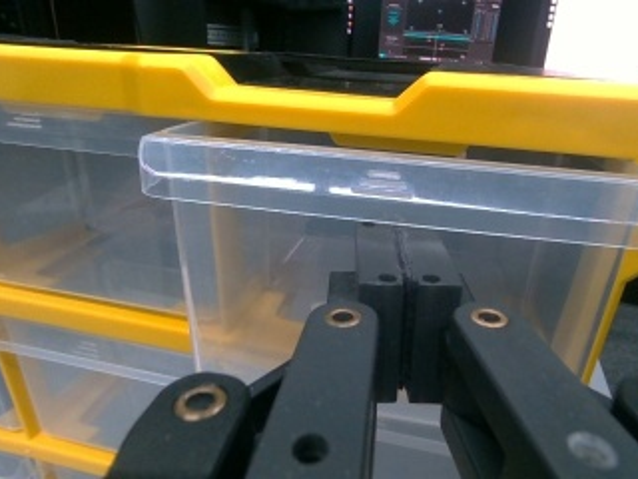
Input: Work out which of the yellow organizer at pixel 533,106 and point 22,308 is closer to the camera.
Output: the yellow organizer at pixel 533,106
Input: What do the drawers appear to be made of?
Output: The drawers appear to be made of clear plastic.
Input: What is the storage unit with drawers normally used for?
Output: It is normally used for storing and sorting small items.
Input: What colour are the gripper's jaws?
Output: The gripper's jaws are black.
